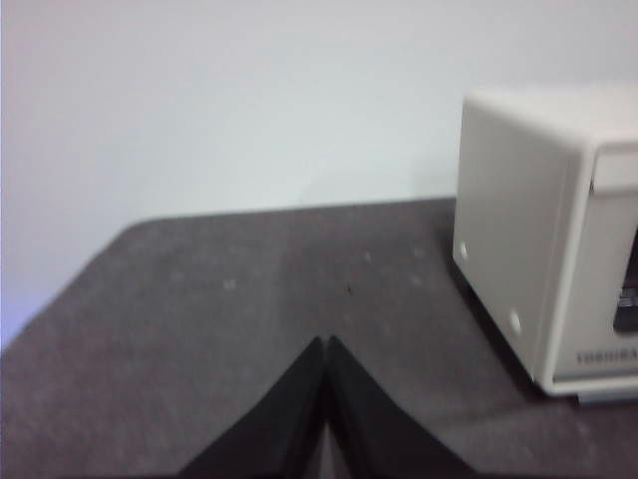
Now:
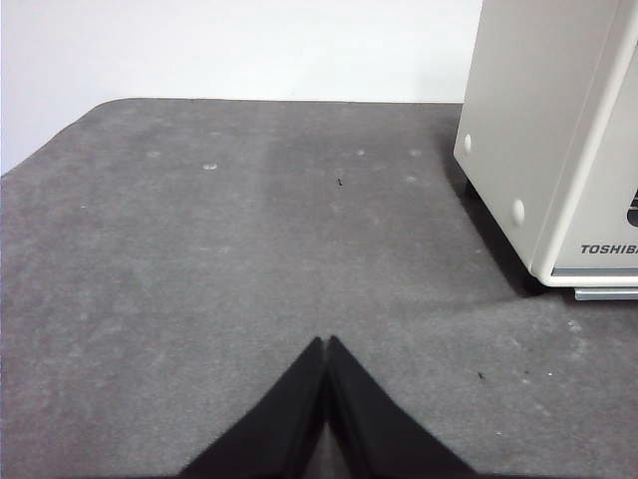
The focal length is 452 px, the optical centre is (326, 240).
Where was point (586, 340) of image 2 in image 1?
[595, 445]
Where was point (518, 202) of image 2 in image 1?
[514, 314]
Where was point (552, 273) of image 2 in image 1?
[553, 382]
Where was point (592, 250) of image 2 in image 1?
[587, 359]
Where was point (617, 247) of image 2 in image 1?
[609, 354]
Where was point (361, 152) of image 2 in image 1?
[368, 256]
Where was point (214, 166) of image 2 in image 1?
[233, 282]
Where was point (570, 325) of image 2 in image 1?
[579, 430]
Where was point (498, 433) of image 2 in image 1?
out of view
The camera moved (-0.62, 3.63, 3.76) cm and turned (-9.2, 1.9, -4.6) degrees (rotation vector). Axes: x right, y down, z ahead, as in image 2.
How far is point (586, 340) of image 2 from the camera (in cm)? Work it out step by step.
Match in image 1: (595, 445)
Lens distortion: small
Corrected for the turn = (595, 445) rotated by (9.2, -1.9, 4.6) degrees = (547, 378)
Parallax in x = 547 − 586 = -39 px
Pixels from centre = 547 − 326 = 221 px
Depth = (focal length × move right − pixels from centre × move ahead) ÷ parallax = (452 × (-0.62) − 221 × 3.76) ÷ (-39) = (-280.24 − 830.96) ÷ (-39) = -1111.2 ÷ (-39) = 28.5 cm
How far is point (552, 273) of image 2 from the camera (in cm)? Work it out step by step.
Match in image 1: (553, 382)
Lens distortion: small
Corrected for the turn = (553, 382) rotated by (9.2, -1.9, 4.6) degrees = (518, 320)
Parallax in y = 320 − 273 = 47 px
Pixels from centre = 320 − 240 = 80 px
Depth = (focal length × move down − pixels from centre × move ahead) ÷ parallax = (452 × 3.63 − 80 × 3.76) ÷ 47 = (1640.76 − 300.8) ÷ 47 = 1339.96 ÷ 47 = 28.5 cm
